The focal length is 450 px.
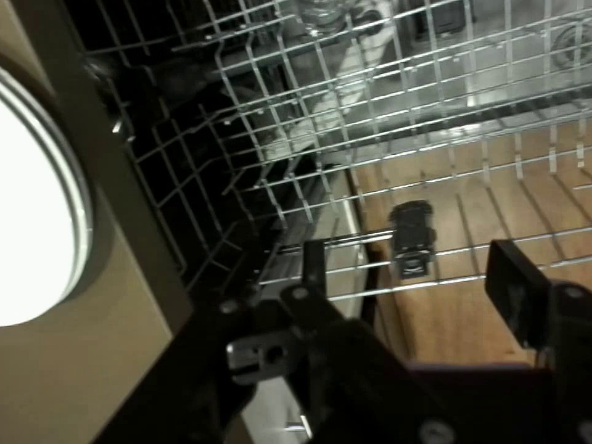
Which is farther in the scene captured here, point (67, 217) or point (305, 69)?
point (305, 69)

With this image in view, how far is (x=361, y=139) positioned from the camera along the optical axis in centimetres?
58.5

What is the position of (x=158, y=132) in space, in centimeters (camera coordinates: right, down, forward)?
(-16.3, -10.6, 55.2)

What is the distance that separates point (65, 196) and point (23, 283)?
8.5cm

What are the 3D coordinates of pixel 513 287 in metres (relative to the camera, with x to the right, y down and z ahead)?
(0.069, 0.021, 0.139)

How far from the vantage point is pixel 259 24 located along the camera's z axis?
551mm

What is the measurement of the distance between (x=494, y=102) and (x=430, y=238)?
191 millimetres

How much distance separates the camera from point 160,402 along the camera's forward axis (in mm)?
86

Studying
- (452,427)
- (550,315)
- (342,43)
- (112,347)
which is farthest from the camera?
(342,43)

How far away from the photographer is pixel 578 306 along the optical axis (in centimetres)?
11.1

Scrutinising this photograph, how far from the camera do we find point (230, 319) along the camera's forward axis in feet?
0.36

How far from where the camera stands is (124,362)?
0.40 m

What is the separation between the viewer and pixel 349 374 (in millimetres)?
85

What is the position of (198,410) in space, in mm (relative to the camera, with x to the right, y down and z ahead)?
(-18, 36, 87)

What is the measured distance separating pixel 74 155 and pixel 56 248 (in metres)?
0.07

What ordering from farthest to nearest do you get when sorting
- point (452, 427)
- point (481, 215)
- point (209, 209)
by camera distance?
1. point (481, 215)
2. point (209, 209)
3. point (452, 427)

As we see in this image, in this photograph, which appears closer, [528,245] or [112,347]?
[112,347]

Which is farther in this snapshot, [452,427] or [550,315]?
[550,315]

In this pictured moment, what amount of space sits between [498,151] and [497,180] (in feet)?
0.40

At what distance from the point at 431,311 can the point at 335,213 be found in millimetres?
901

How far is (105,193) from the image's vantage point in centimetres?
32.8

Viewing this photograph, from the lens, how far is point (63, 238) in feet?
1.01

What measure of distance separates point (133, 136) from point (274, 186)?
0.698ft
